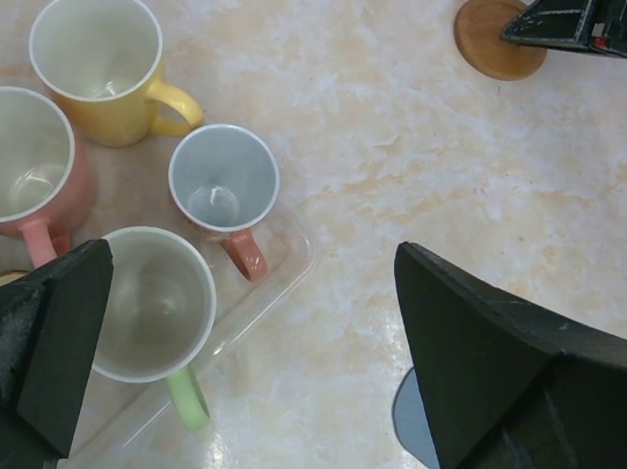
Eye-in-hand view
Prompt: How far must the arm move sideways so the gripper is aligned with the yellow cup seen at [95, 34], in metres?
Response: It comes to 0.11 metres left.

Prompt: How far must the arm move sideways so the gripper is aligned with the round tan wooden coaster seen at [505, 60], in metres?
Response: It comes to 0.23 metres right.

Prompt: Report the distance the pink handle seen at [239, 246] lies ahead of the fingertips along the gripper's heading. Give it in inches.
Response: The pink handle seen at [239, 246]: 4 inches.

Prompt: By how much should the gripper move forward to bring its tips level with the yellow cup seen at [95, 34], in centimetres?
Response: 23 centimetres ahead.

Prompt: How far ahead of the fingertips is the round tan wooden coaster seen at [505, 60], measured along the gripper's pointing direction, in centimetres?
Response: 30 centimetres or so.

